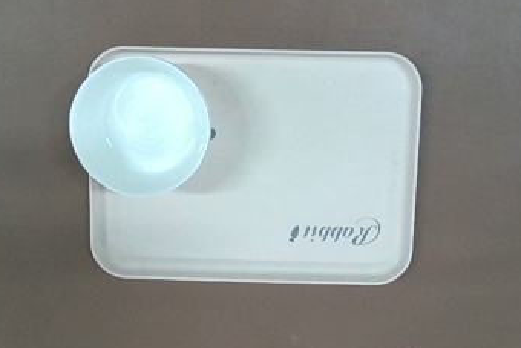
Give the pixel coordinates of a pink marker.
I don't see any pink marker in this image.
Find the cream tray and give the pixel.
column 374, row 169
Find the white bowl and give the pixel.
column 138, row 128
